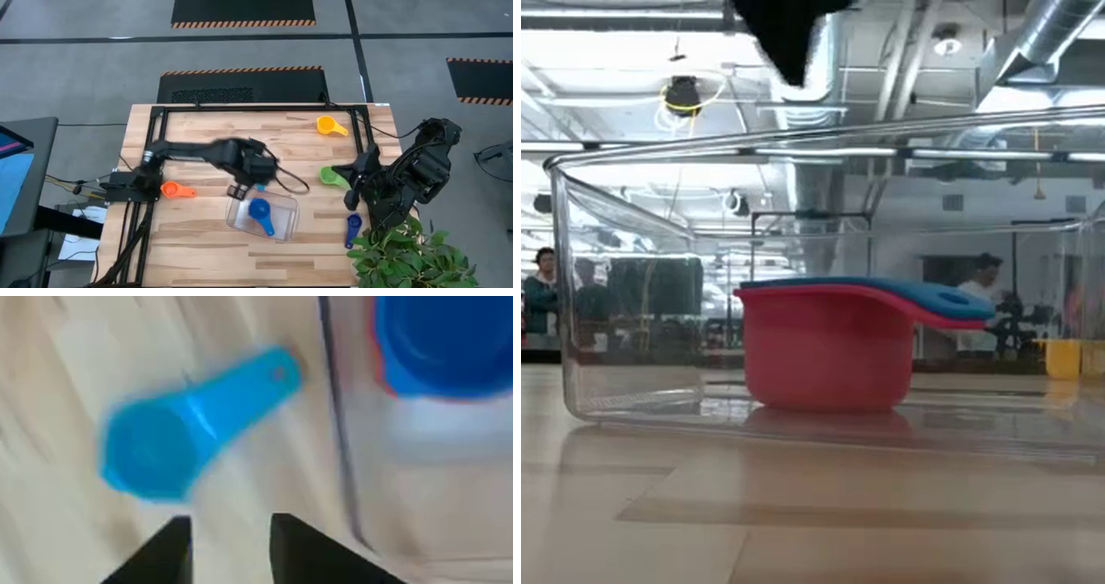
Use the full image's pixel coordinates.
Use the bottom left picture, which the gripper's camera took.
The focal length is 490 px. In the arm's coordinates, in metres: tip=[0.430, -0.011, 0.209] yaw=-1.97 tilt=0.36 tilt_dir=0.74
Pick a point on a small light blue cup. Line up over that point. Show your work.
Small light blue cup: at (181, 435)
Where the gripper would land: (312, 418)
Offset right in the picture: about -0.078 m
Offset up in the picture: about -0.010 m
Picture right, in the arm's axes = (cos(yaw), sin(yaw)) = (cos(-1.97), sin(-1.97)) = (-0.389, -0.921)
Picture up, in the arm's axes = (-sin(yaw), cos(yaw)) = (0.921, -0.389)
Move = offset right * picture right + offset up * picture up = -0.078 * (-0.389, -0.921) + (-0.010) * (0.921, -0.389) = (0.021, 0.076) m
New position = tip + move = (0.430, -0.011) + (0.021, 0.076) = (0.451, 0.065) m
Distance to move = sqrt(0.021^2 + 0.076^2) = 0.079 m
Lined up to begin with (within 0.02 m)? 0.079 >= 0.02, so no
